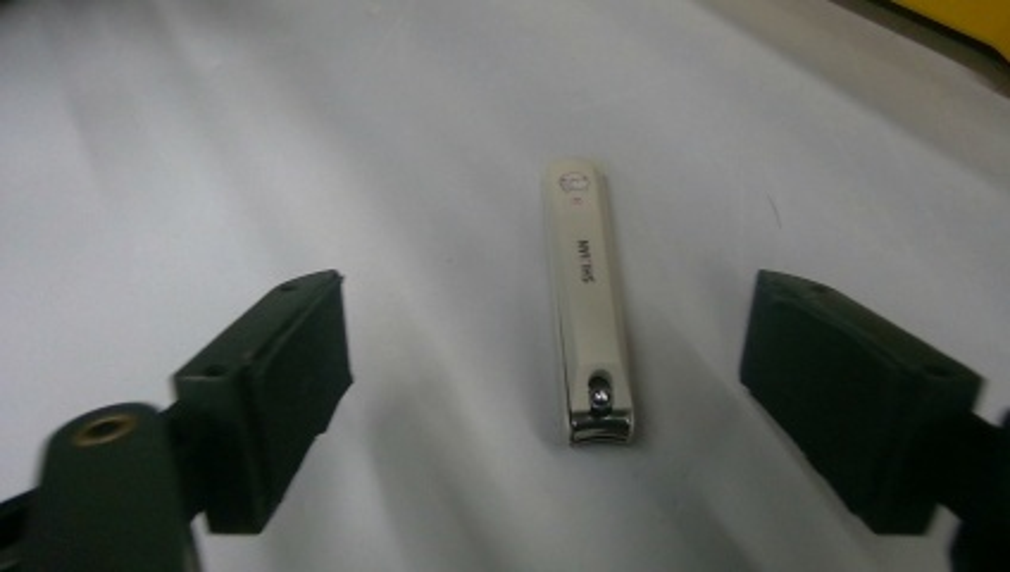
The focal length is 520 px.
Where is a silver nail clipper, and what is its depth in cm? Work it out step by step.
Pixel: (587, 315)
Endpoints: (555, 305), (621, 299)
Apparent size = √((621 - 555)² + (305 - 299)²) = 66 px
Actual size ≈ 1.5 cm
Distance = focal length × actual size / apparent size = 520 × 1.5 / 66 = 11.8 cm
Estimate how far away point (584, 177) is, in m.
0.133
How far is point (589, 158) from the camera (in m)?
0.141
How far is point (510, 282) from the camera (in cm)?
12.3
